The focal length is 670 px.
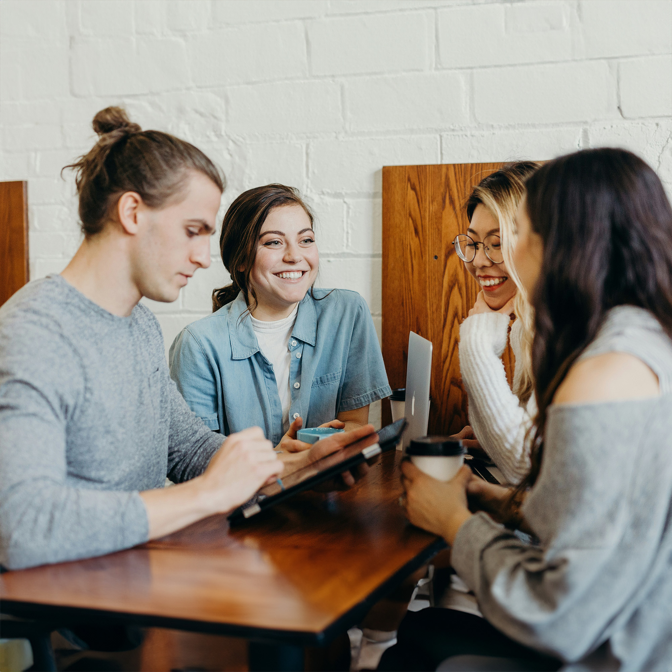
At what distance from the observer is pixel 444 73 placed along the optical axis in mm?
2004

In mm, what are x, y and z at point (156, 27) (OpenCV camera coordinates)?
(-597, -1029, 2221)

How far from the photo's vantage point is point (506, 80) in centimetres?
197

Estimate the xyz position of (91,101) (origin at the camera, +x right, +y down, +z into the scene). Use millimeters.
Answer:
(-847, -810, 2309)

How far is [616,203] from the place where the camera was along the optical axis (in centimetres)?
84

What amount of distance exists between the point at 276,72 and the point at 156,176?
4.04 feet

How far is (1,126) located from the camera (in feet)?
7.79

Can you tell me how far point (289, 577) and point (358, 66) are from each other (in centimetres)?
171

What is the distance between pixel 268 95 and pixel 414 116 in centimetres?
48

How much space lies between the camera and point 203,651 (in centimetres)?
84

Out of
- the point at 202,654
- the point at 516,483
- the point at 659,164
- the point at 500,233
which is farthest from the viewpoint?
the point at 659,164

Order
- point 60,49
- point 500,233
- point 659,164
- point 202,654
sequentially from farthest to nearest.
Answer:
point 60,49 > point 659,164 > point 500,233 > point 202,654

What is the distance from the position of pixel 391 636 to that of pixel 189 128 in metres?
1.68

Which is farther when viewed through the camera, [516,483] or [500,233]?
[500,233]

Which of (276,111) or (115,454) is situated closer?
(115,454)

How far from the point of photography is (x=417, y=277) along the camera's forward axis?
207cm

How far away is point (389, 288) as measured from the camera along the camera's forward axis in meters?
2.08

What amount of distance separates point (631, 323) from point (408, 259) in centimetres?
128

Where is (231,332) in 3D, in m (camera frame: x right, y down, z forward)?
(-0.28, -0.01, 1.80)

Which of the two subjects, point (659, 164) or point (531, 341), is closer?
point (531, 341)

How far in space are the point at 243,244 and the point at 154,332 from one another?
65cm

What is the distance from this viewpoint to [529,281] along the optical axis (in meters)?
0.96

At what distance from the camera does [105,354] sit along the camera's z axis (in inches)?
40.5
